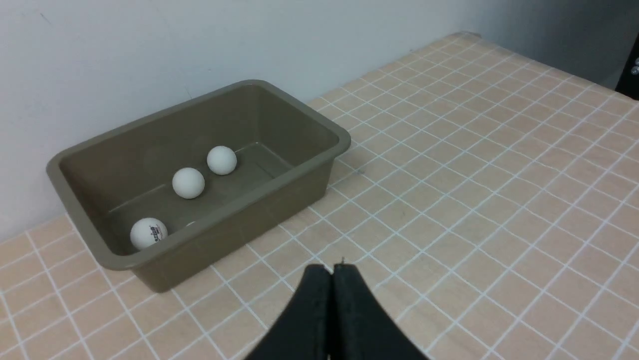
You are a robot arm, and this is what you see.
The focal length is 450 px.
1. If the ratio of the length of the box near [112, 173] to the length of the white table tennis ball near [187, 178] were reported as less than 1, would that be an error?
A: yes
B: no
A
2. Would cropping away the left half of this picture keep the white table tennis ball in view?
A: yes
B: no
B
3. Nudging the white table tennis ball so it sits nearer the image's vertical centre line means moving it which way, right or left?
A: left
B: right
B
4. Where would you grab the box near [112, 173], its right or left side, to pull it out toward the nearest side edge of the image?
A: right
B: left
B
